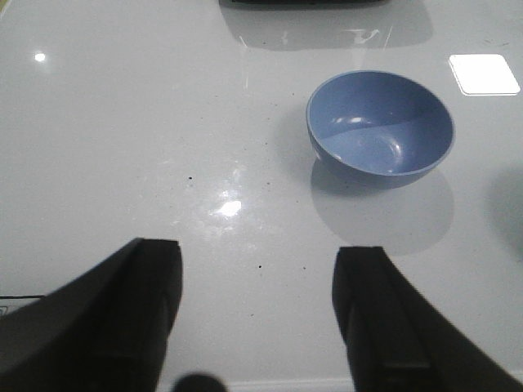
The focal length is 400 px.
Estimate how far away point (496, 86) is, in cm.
47.8
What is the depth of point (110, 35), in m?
0.538
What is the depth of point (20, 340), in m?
0.067
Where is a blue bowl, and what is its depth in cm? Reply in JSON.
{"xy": [382, 131], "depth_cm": 43.0}
